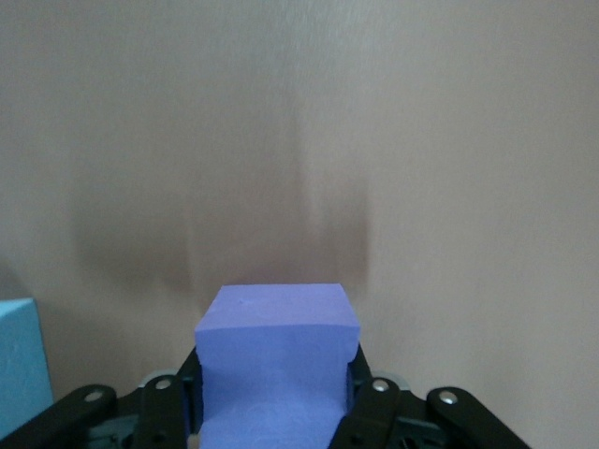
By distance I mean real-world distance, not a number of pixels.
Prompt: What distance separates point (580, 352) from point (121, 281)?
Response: about 9.7 inches

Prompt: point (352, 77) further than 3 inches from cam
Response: yes

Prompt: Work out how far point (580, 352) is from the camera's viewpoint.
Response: about 7.7 inches

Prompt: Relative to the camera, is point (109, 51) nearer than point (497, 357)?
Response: yes

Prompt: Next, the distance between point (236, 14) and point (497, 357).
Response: about 8.6 inches

